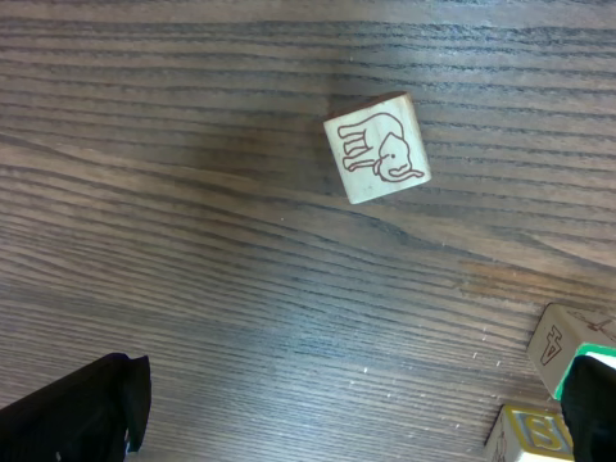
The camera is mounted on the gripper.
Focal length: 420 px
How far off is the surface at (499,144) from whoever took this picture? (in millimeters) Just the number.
162
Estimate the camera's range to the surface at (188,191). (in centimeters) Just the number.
18.2
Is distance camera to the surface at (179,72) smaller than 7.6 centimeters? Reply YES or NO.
NO.
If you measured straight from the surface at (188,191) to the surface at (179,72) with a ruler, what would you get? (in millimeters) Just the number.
48
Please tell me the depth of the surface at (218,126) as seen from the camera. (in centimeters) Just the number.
17.2
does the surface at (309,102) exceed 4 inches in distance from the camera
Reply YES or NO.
YES.
